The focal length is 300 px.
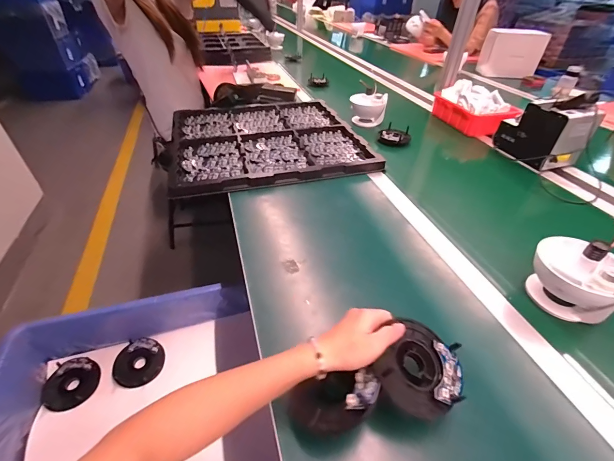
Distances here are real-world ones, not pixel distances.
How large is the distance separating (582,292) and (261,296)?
593mm

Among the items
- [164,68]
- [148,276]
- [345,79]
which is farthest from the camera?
[345,79]

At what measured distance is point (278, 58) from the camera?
6.570 ft

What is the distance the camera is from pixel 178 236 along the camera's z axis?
1.566 metres

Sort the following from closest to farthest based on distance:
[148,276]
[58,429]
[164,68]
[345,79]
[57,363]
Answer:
1. [58,429]
2. [57,363]
3. [164,68]
4. [148,276]
5. [345,79]

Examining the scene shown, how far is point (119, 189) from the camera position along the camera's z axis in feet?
6.332

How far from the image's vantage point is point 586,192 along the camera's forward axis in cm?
72.2

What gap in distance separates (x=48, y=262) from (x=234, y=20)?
2.052 m

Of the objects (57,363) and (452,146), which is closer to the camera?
(57,363)

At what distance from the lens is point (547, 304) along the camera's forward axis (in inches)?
19.02

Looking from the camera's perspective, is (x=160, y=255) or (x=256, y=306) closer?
(x=256, y=306)

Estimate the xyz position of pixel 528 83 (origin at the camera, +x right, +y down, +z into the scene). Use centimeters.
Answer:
(105.6, -70.4, 145.2)

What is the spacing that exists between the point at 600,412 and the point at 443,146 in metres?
0.949

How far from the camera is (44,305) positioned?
1496 mm

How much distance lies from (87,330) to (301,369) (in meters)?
0.608

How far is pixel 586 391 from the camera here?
14.95 inches

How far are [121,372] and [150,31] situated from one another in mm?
1068

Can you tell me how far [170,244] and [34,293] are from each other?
0.655 metres

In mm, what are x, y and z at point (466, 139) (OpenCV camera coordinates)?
(531, -304, 1014)

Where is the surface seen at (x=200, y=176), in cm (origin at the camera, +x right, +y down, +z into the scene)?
(-25.6, -12.9, 72.6)

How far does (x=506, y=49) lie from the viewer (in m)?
1.467

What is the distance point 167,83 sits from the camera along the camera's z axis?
118.5 cm

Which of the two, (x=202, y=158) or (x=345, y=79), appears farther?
(x=345, y=79)
